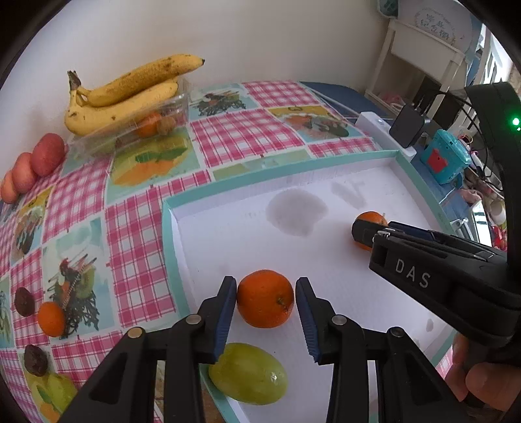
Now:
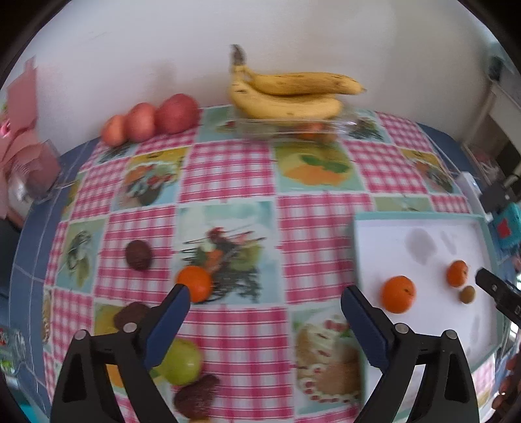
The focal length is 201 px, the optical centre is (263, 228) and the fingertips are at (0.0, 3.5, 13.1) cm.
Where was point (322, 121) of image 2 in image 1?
[154, 111]
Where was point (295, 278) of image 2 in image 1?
[126, 296]
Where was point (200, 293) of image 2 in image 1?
[54, 329]
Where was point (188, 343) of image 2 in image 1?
[63, 378]
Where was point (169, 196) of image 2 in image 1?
[37, 239]
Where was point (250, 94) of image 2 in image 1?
[80, 114]
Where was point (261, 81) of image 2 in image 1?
[93, 96]
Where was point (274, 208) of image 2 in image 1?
[103, 222]
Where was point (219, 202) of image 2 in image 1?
[65, 232]
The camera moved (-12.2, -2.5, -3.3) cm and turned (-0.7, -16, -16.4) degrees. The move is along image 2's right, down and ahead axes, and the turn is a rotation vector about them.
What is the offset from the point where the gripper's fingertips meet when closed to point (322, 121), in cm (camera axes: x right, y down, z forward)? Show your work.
In image 1: (154, 111)
Lens distortion: too large to triangulate
Depth by eye ≈ 23.6 cm
Right of the camera ≈ 7.9 cm
Down from the camera ≈ -14.6 cm
From the fingertips = (right, down, depth) − fingertips = (7.9, -14.6, 23.6) − (0.0, 3.5, 13.1) = (7.9, -18.1, 10.5) cm
Would closing now pinch that exact spot? no
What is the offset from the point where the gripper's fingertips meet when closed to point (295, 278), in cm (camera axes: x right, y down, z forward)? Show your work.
In image 1: (126, 296)
Lens distortion: too large to triangulate
Depth by eye ≈ 19.9 cm
Right of the camera ≈ 3.2 cm
Down from the camera ≈ 5.1 cm
From the fingertips = (right, down, depth) − fingertips = (3.2, 5.1, 19.9) − (0.0, 3.5, 13.1) = (3.2, 1.6, 6.8) cm
Would closing now pinch that exact spot? no
